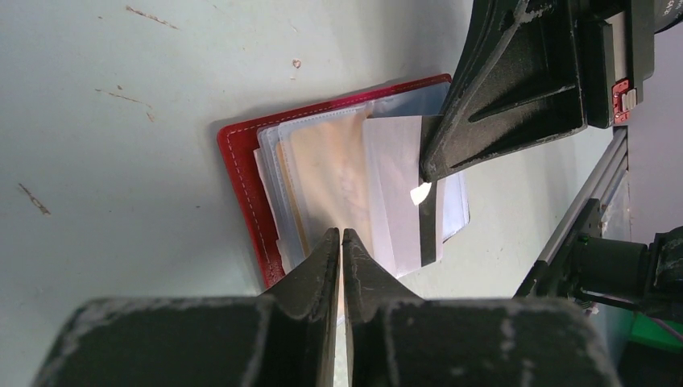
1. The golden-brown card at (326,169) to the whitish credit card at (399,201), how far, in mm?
Around 51 millimeters.
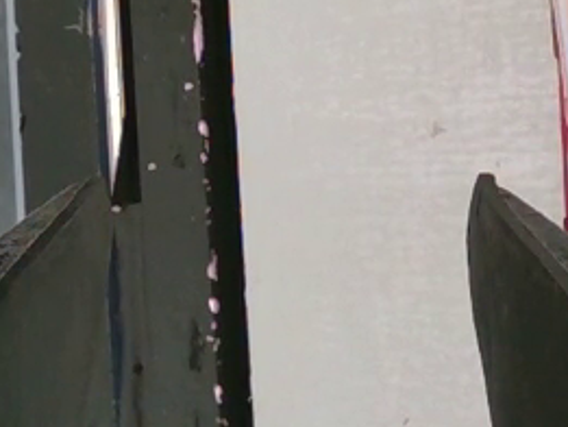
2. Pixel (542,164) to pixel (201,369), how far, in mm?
Around 165 millimeters.
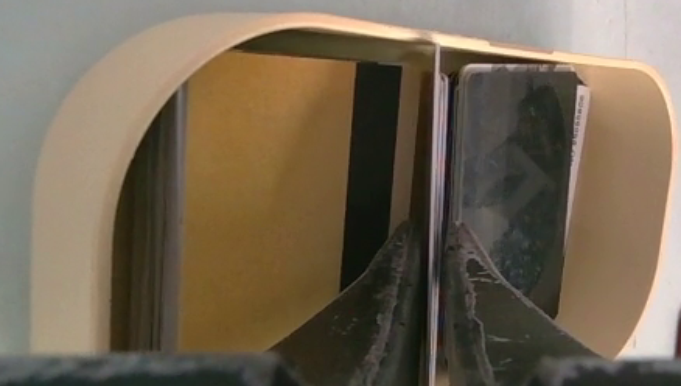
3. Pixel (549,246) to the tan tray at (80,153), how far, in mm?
Around 140 millimeters.
